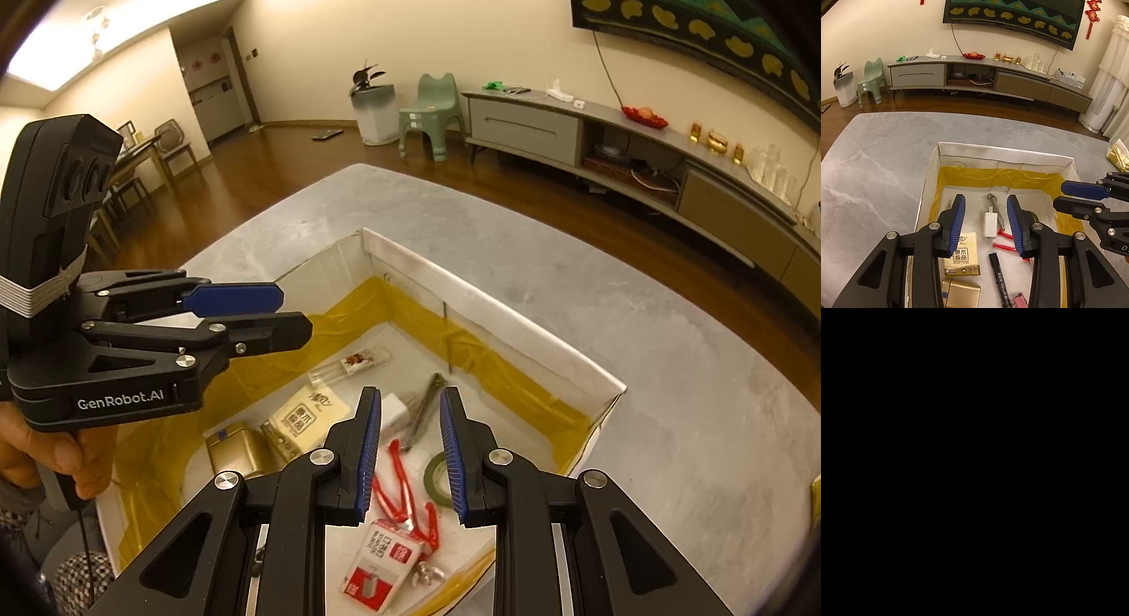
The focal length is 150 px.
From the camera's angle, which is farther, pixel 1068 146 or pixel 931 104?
pixel 931 104

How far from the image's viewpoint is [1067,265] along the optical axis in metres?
0.051

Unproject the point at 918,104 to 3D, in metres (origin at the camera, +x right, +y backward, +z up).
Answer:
(-0.600, -1.409, 0.523)

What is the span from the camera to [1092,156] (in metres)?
0.405

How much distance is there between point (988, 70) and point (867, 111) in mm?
1478

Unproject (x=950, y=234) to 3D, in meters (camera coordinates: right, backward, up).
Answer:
(-0.015, -0.075, -0.047)

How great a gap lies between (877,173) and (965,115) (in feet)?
1.043

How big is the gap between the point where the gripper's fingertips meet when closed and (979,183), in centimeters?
13.1

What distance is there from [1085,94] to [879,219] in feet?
6.559

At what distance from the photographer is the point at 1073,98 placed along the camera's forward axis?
124.5cm

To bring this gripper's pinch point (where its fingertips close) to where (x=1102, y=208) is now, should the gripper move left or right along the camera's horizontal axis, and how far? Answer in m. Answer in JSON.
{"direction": "right", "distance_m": 0.102}

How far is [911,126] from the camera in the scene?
0.412 m

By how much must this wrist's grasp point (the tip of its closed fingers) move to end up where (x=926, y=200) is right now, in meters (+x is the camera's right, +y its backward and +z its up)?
(-0.066, -0.027, -0.012)

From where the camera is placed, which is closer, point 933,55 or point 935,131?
point 935,131

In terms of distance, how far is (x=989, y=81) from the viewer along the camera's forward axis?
4.528 feet

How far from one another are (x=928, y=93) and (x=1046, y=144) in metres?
1.574

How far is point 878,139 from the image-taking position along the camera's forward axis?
1.193 ft

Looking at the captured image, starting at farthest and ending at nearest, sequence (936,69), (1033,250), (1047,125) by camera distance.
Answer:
(1047,125)
(936,69)
(1033,250)

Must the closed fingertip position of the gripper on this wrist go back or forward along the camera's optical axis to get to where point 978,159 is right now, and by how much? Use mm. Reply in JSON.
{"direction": "forward", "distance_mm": 83}

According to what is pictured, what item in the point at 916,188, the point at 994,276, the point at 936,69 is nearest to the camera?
the point at 994,276

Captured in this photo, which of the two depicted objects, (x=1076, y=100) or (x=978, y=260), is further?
(x=1076, y=100)

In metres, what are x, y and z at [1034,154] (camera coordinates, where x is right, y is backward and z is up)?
(0.087, -0.201, 0.000)

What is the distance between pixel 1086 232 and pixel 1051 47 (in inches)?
71.61

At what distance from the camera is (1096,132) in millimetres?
1447

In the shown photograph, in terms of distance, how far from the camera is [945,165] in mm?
224

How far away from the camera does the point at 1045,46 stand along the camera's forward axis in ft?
3.821

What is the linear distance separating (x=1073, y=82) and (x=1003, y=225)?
72.51 inches
